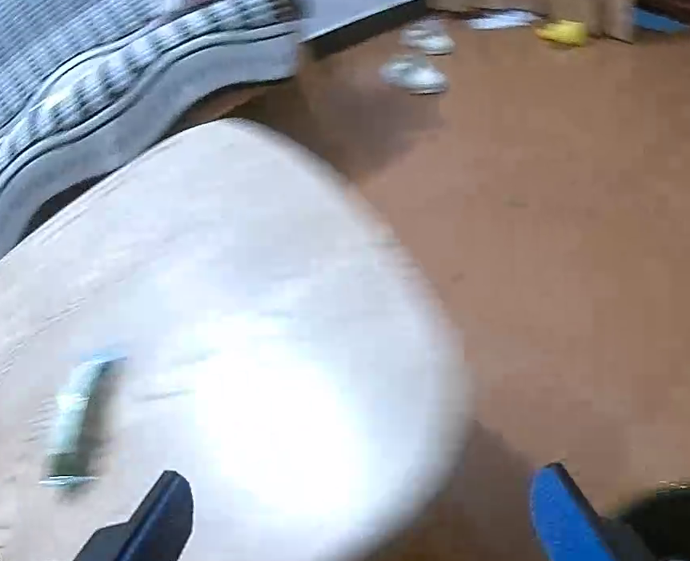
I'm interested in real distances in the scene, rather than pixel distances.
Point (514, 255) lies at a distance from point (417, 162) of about 390 millimeters.
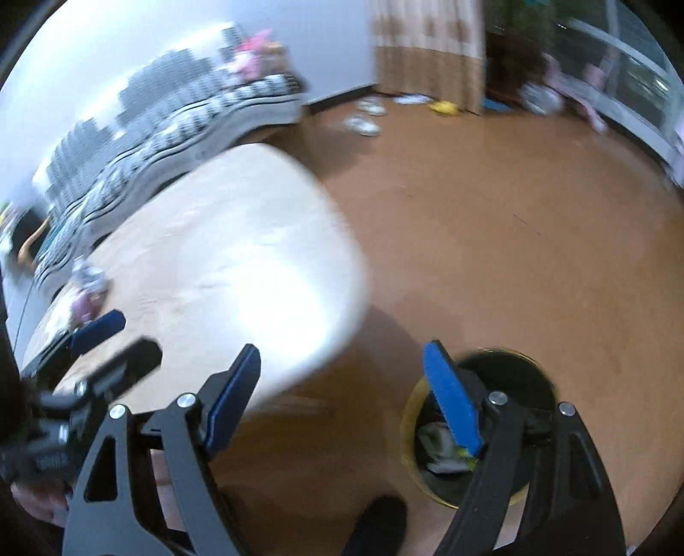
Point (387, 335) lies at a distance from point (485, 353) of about 322 millimeters.
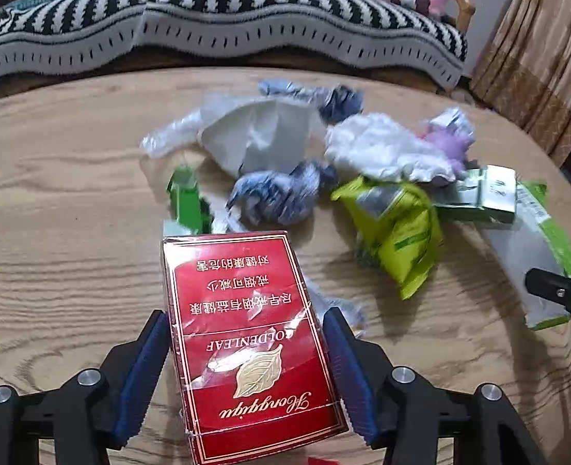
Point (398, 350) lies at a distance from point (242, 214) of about 140 millimeters.
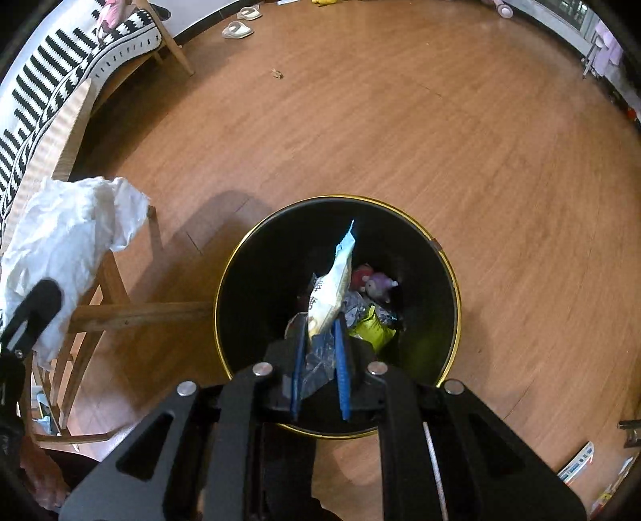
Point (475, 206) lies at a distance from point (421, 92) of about 393 millimeters.
